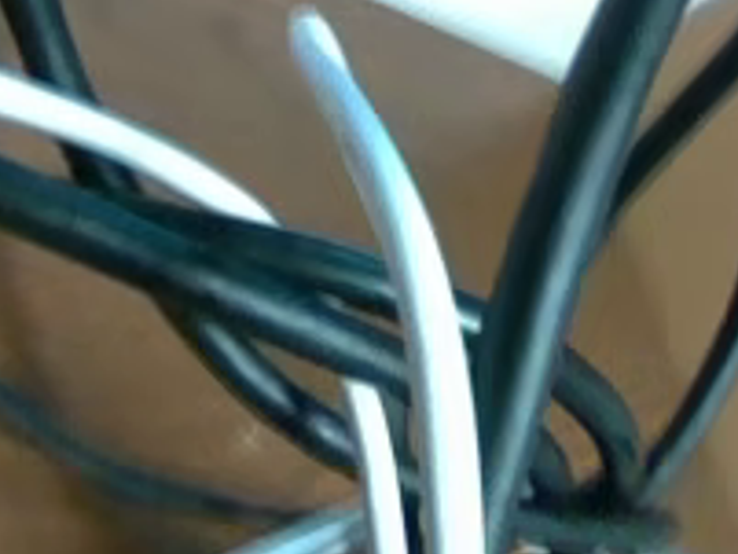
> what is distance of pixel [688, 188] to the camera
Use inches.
approx. 39 inches
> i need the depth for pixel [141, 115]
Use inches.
approx. 23 inches
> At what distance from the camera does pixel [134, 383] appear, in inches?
approx. 19 inches
